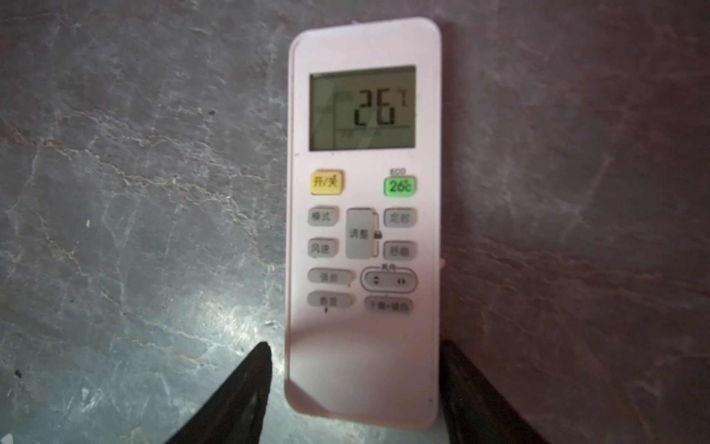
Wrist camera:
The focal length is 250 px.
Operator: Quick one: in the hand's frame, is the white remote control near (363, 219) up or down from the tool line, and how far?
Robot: 47 millimetres up.
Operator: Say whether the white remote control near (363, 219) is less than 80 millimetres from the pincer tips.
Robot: Yes.
